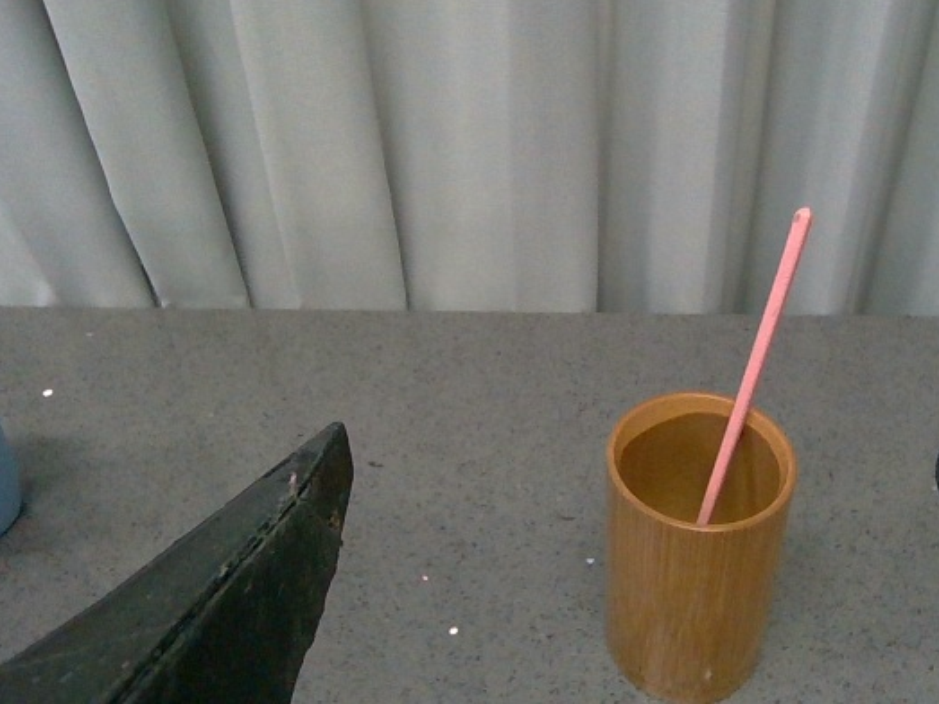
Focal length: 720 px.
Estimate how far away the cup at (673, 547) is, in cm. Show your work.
True span ≈ 7.2 cm
Edge pixels: (609, 547), (780, 547)
Span in pixels = 780 − 609 = 171 px
Distance from the camera = focal length × true span / span in pixels = 720 × 7.2 / 171 = 30.3 cm
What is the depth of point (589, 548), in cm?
41.9
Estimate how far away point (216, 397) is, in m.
0.537
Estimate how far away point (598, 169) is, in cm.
60.3
